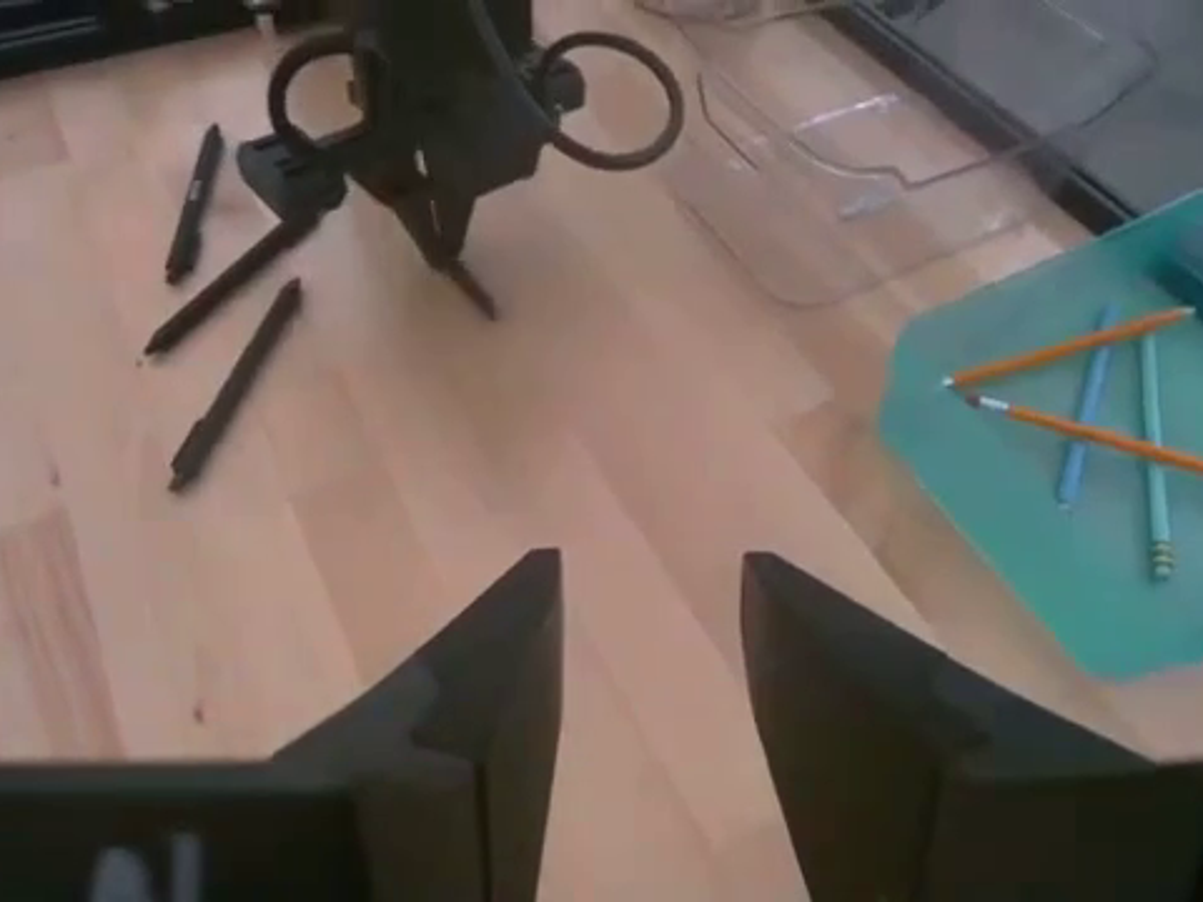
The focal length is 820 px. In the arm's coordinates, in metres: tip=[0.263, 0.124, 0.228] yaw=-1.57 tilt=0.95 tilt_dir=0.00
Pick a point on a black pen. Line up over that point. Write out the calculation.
Black pen: pixel (211, 424)
Spot straight below the gripper: (623, 848)
Error right in the picture ≈ -0.208 m
Error up in the picture ≈ 0.197 m
Picture right, in the arm's axes = (cos(yaw), sin(yaw)) = (cos(-1.57), sin(-1.57)) = (0.001, -1.000)
Picture up, in the arm's axes = (-sin(yaw), cos(yaw)) = (1.000, 0.001)
Move = error right × picture right + error up × picture up = -0.208 × (0.001, -1.000) + 0.197 × (1.000, 0.001) = (0.197, 0.208) m
Goal = tip + move = (0.263, 0.124) + (0.197, 0.208) = (0.460, 0.332) m
Length of the move = √(0.197² + 0.208²) = 0.286 m
Lined up before the move (within 0.02 m)? 0.286 ≥ 0.02, so no
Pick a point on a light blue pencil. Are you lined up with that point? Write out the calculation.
Light blue pencil: pixel (1071, 479)
Spot straight below the gripper: (623, 848)
Error right in the picture ≈ 0.235 m
Error up in the picture ≈ 0.173 m
Picture right, in the arm's axes = (cos(yaw), sin(yaw)) = (cos(-1.57), sin(-1.57)) = (0.001, -1.000)
Picture up, in the arm's axes = (-sin(yaw), cos(yaw)) = (1.000, 0.001)
Move = error right × picture right + error up × picture up = 0.235 × (0.001, -1.000) + 0.173 × (1.000, 0.001) = (0.173, -0.235) m
Goal = tip + move = (0.263, 0.124) + (0.173, -0.235) = (0.436, -0.111) m
Length of the move = √(0.173² + (-0.235)²) = 0.292 m
Lined up (within 0.02 m)? 0.292 ≥ 0.02, so no
